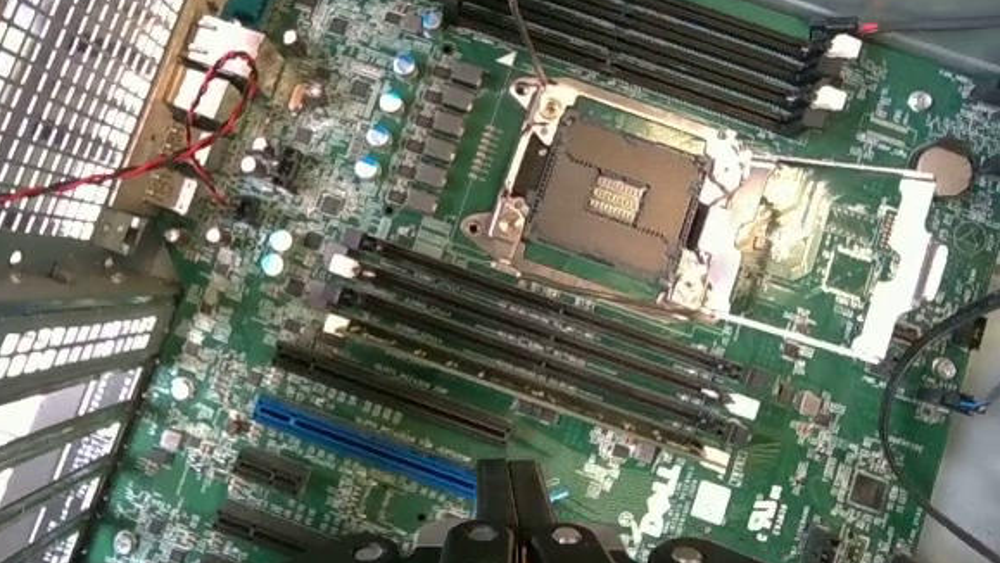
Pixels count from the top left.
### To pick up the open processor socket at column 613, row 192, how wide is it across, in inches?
Somewhere near 2.9 in.

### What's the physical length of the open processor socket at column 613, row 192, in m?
I make the open processor socket at column 613, row 192 about 0.141 m.

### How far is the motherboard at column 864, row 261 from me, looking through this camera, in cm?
Around 25.5 cm.

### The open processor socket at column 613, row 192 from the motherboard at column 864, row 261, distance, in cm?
Straight line: 9.8 cm.

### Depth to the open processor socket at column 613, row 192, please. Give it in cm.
That's 25.7 cm.

